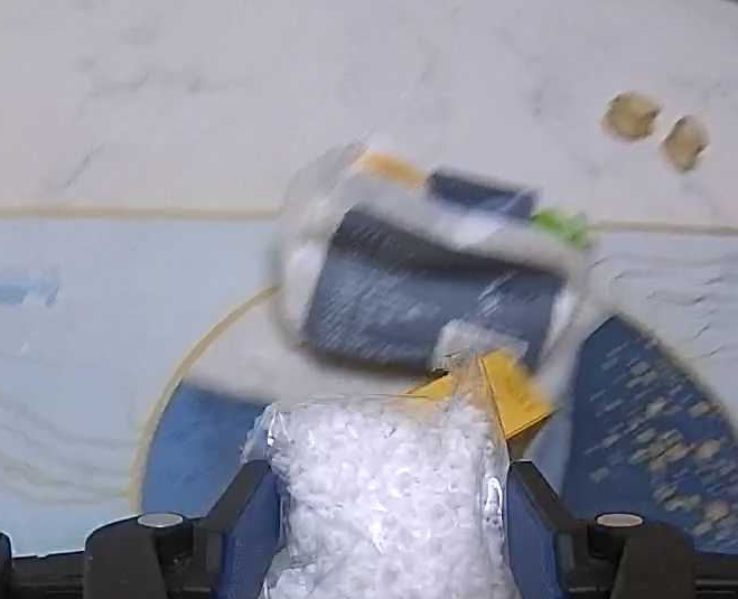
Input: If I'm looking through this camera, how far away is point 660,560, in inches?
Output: I'd say 3.6 inches.
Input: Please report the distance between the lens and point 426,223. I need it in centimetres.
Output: Around 29.3 centimetres.
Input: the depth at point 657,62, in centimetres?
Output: Roughly 52.8 centimetres.
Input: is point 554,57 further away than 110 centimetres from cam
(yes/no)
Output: No
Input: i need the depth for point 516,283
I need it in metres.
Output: It's 0.314 metres away.
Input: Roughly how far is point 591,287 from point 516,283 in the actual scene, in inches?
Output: Close to 2.9 inches.
